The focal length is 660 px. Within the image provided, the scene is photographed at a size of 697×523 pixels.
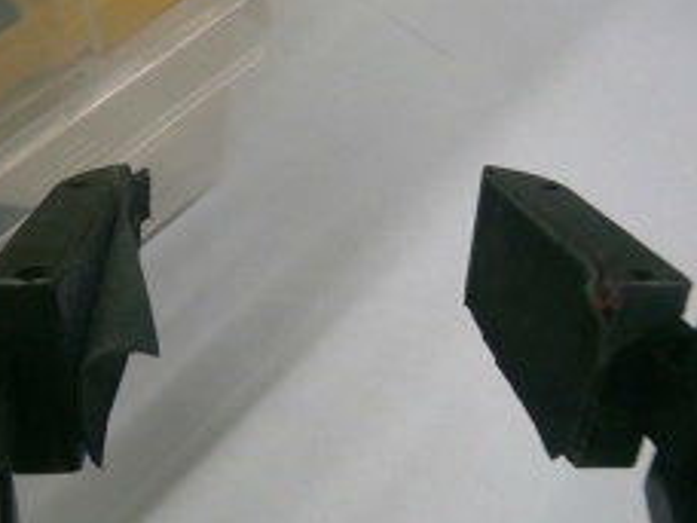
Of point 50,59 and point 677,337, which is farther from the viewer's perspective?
point 50,59

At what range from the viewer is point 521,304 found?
10.0 cm

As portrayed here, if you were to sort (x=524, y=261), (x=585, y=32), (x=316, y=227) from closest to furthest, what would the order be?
(x=524, y=261) < (x=316, y=227) < (x=585, y=32)

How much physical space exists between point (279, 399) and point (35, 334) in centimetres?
14.1

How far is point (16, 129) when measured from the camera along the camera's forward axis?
0.782ft

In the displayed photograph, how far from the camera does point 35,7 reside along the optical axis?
0.652ft

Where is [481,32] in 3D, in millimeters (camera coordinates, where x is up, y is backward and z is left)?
(100, -296, -57)

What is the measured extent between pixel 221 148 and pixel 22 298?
155mm

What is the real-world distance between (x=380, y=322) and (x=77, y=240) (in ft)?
0.50

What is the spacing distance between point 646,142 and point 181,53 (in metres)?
0.21

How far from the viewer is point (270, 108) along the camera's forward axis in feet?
0.86

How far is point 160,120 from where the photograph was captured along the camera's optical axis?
0.467 ft

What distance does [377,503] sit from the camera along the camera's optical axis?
0.20 m

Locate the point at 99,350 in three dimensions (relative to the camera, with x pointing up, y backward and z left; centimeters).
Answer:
(-1.2, -8.4, 3.3)

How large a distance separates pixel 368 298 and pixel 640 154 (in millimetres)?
131

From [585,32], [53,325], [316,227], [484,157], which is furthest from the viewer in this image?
[585,32]

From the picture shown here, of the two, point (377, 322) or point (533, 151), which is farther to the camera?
point (533, 151)

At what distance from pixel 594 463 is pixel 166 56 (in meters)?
0.11

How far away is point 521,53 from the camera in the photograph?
0.964 feet

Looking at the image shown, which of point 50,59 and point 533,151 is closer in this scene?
point 50,59

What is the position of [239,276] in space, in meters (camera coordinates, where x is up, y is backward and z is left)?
(-0.005, -0.226, 0.038)

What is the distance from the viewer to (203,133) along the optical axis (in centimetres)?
20.5

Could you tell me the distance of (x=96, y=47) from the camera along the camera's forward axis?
23.3cm
